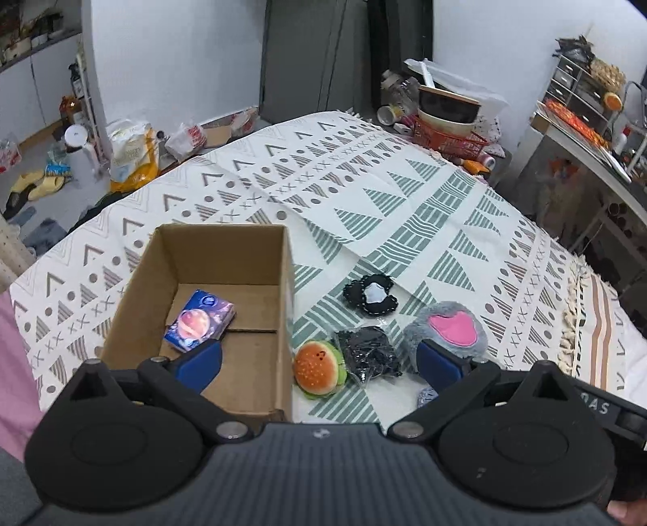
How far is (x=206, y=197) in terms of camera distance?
1.549ft

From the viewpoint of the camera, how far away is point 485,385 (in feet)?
0.245

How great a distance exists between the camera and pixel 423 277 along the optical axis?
1.301 feet

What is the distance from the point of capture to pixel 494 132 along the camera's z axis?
33.46 inches

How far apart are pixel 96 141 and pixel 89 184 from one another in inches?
10.23

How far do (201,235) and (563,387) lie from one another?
33.5 centimetres

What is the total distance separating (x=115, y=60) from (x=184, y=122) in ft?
1.749

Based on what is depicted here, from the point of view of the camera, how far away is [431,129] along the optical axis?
0.633m

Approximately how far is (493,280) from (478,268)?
0.106 ft

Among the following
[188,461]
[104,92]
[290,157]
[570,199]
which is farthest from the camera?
[104,92]

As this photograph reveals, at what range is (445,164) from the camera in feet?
2.085

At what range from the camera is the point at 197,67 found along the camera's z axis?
113.3 cm

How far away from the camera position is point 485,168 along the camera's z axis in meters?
0.662

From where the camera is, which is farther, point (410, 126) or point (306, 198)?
point (410, 126)

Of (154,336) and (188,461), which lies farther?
(154,336)

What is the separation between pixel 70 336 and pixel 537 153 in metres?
1.277

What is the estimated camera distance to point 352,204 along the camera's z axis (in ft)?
1.641

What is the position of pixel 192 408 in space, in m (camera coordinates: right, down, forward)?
(-0.033, 0.035, 0.066)

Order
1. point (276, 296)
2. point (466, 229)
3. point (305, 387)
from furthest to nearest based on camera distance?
point (466, 229)
point (276, 296)
point (305, 387)

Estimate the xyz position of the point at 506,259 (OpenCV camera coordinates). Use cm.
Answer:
(32.2, -1.7, 45.0)

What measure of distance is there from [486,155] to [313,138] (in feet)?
1.575

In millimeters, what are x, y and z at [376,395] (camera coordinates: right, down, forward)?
(59, 134, 298)
